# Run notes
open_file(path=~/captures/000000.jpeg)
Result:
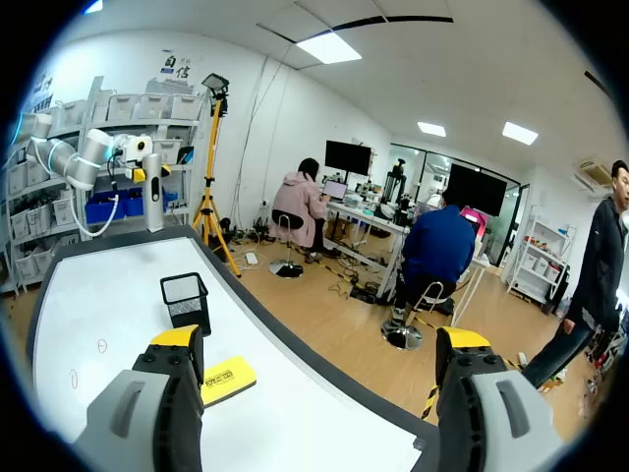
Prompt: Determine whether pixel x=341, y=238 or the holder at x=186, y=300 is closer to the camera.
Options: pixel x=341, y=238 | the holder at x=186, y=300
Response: the holder at x=186, y=300

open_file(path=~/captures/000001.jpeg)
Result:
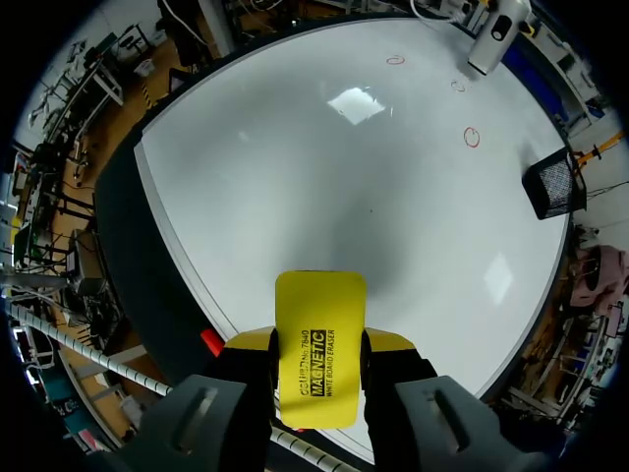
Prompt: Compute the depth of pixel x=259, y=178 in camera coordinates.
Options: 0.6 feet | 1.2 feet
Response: 0.6 feet

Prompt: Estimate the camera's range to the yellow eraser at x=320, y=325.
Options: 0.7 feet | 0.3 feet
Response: 0.3 feet

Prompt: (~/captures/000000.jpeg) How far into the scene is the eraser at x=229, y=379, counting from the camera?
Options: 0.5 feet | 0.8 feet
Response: 0.8 feet

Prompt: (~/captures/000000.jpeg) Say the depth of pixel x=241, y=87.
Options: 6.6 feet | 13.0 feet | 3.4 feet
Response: 6.6 feet

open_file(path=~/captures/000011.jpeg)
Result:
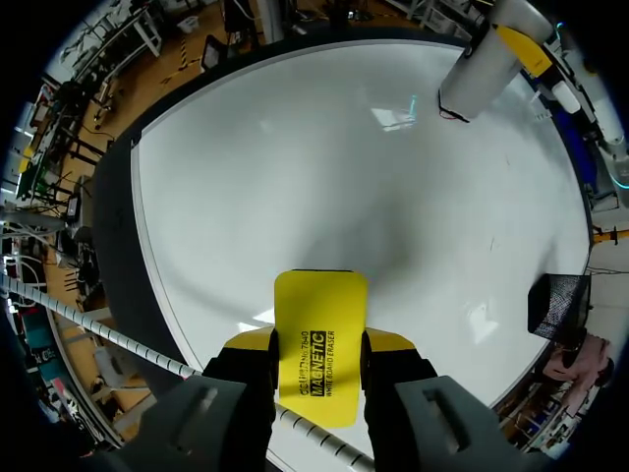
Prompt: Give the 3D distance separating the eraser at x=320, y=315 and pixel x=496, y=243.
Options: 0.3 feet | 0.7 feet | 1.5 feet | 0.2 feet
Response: 0.7 feet

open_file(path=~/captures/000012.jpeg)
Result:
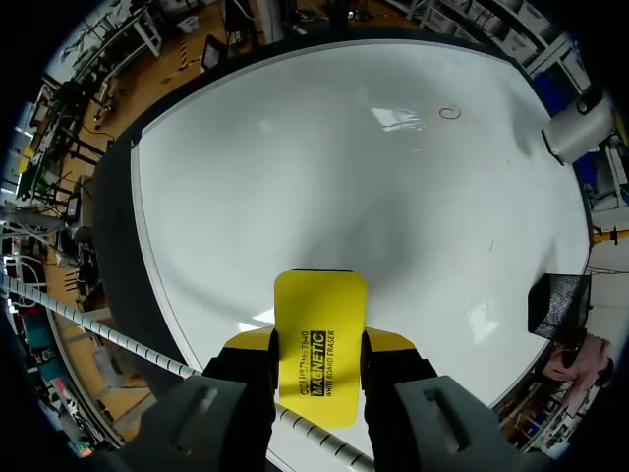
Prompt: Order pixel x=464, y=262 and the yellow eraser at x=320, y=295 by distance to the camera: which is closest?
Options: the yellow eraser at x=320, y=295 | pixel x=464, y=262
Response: the yellow eraser at x=320, y=295

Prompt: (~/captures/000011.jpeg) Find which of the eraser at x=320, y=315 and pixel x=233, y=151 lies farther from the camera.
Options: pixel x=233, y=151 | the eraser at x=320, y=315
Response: pixel x=233, y=151

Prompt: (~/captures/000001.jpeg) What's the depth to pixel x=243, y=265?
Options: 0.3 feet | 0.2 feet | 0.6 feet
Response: 0.6 feet

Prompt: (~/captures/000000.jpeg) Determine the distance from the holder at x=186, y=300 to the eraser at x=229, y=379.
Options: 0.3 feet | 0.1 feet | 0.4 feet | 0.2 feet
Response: 0.4 feet

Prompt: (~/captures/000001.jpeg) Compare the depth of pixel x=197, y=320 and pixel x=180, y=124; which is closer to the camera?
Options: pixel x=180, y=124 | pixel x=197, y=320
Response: pixel x=197, y=320

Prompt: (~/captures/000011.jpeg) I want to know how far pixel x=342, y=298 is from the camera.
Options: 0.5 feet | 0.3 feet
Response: 0.3 feet

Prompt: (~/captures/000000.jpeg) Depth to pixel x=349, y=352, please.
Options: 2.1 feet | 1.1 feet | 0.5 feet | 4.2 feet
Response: 4.2 feet

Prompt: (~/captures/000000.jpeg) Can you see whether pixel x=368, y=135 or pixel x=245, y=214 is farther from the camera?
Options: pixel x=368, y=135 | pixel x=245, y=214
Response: pixel x=368, y=135

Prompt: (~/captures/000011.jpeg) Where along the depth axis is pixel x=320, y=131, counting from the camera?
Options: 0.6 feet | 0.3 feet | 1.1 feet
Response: 0.6 feet

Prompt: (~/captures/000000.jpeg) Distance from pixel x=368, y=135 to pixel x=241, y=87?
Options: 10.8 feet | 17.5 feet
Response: 10.8 feet

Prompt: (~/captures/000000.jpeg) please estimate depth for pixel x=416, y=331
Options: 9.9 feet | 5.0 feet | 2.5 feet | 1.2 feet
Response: 5.0 feet

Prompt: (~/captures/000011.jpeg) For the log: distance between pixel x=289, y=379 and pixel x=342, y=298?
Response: 0.2 feet

